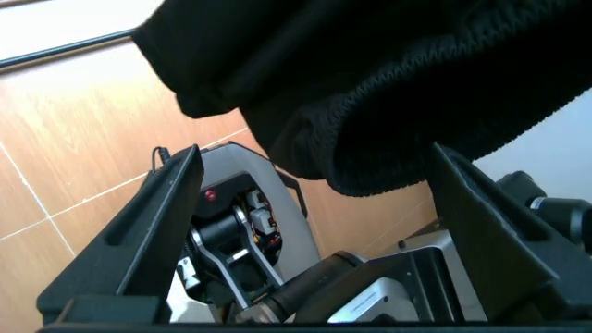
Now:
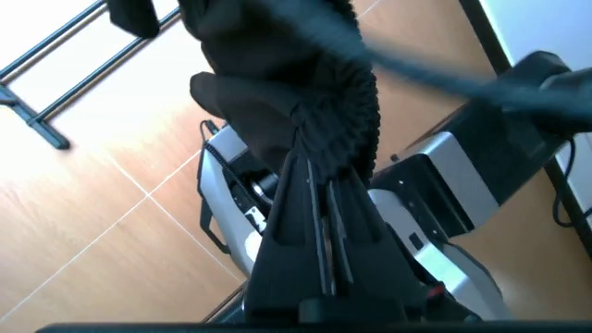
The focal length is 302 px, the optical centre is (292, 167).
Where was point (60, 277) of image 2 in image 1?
out of view
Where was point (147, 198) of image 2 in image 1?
[46, 221]
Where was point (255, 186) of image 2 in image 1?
[195, 233]
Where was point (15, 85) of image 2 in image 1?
out of view
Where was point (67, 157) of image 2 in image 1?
out of view
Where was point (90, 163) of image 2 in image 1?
out of view
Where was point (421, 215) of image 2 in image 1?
[422, 312]
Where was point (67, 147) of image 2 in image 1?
out of view
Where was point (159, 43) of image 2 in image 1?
[126, 51]
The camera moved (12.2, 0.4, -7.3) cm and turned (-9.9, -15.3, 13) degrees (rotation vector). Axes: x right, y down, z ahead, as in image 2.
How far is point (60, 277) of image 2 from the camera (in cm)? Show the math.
Same point in image 1: out of view, so can't triangulate
Depth ≈ 112.6 cm
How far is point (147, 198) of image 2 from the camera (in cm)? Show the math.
Same point in image 1: (46, 221)
Lens distortion: small
With the camera's turn undone = (46, 221) rotated by (9.9, 15.3, -13) degrees = (171, 201)
Parallax in x = 171 - 147 = 24 px
Pixels from centre = 171 - 292 = -121 px
Depth = (focal length * move right - pixels from centre * move ahead) / parallax = (302 * 12.2 - (-121) * (-7.3)) / 24 = (3684.4 - 883.3) / 24 = 2801.1 / 24 = 116.7 cm
